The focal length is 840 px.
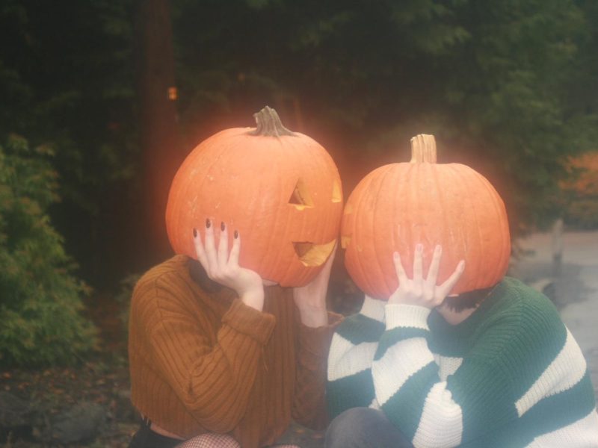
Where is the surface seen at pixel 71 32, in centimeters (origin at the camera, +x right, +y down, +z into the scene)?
(-217, -183, 799)

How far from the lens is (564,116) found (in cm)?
1278

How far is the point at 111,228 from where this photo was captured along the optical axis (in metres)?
9.49

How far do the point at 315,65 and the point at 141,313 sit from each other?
5694 millimetres

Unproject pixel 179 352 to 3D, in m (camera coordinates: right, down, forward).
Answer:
(-0.36, 0.39, 2.53)

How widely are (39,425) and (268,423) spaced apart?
273 cm

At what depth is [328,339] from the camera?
291cm

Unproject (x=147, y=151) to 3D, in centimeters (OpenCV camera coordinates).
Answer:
(-120, -57, 665)

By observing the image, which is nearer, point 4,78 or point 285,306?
point 285,306

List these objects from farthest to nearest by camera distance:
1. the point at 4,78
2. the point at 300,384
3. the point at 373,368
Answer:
the point at 4,78, the point at 300,384, the point at 373,368

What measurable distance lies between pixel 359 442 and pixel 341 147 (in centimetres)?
590

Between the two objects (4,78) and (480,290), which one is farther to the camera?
(4,78)

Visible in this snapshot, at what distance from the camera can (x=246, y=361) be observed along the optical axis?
8.22 feet

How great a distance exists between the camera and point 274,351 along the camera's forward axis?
284 cm

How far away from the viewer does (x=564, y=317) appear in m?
9.32

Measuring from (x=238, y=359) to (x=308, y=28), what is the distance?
557cm

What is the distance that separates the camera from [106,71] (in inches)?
314

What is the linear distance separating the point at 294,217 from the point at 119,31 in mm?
5215

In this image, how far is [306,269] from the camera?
2723 mm

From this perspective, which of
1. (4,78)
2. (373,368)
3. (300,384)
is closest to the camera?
(373,368)

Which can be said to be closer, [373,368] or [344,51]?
[373,368]

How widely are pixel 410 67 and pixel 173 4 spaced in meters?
2.39

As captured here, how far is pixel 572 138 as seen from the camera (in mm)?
9110
